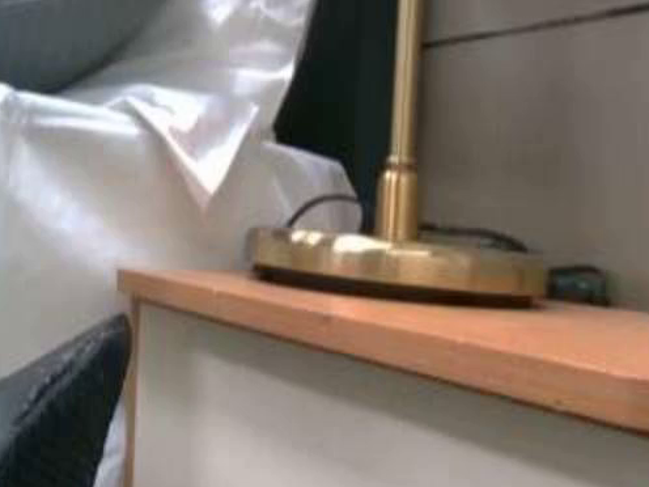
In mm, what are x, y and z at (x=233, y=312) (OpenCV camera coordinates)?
(-46, 27, 326)

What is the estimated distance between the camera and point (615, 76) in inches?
20.04

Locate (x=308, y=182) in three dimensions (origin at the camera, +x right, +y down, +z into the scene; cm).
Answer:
(-1.4, -3.9, 57.0)

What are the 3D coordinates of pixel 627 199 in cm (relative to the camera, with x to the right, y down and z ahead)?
(24.2, -2.6, 50.1)

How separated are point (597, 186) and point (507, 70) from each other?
4.75 inches

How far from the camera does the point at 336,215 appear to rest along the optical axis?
60.7 cm

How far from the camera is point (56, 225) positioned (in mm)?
428

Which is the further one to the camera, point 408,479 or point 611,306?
point 611,306

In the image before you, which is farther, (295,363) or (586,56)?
(586,56)

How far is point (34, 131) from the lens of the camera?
1.403ft

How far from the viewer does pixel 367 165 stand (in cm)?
63.9

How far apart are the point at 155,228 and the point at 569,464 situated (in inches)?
13.38

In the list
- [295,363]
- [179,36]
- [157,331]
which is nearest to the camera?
[295,363]

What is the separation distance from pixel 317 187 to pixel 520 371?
1.287 feet

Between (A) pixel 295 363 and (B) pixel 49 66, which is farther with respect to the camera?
(B) pixel 49 66

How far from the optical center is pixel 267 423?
31.8cm

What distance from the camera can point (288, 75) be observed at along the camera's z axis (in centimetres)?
58.5

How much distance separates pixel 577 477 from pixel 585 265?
364 millimetres

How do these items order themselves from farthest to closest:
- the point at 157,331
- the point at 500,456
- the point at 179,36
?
the point at 179,36, the point at 157,331, the point at 500,456

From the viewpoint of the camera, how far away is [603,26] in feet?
1.695

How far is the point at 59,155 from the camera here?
433 mm

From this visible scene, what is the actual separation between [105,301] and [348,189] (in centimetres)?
26.3

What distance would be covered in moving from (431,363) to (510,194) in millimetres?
382
